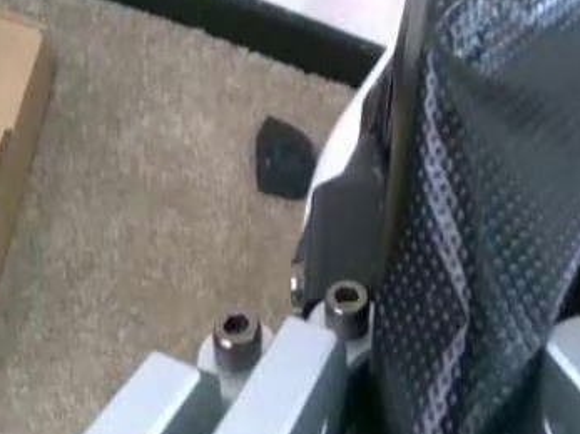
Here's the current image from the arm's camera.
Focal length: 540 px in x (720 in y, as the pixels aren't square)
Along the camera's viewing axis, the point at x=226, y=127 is fifty centimetres out.
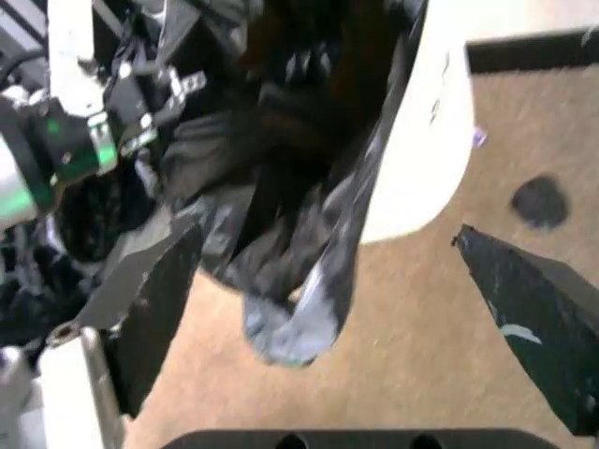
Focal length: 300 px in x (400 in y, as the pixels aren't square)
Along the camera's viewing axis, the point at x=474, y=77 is fifty-four centimetres out.
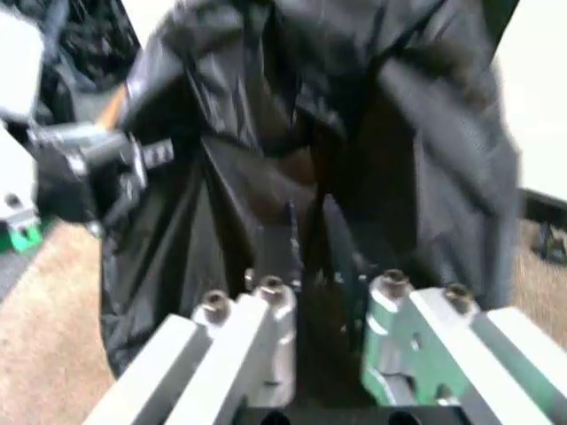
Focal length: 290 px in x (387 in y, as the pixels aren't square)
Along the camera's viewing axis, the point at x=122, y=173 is twenty-one centimetres out.
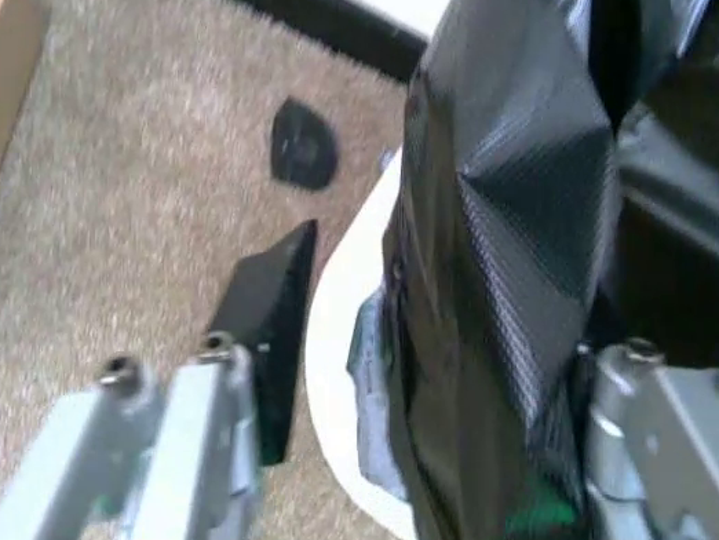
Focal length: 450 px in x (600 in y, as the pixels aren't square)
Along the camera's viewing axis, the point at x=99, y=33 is thirty-five centimetres out.
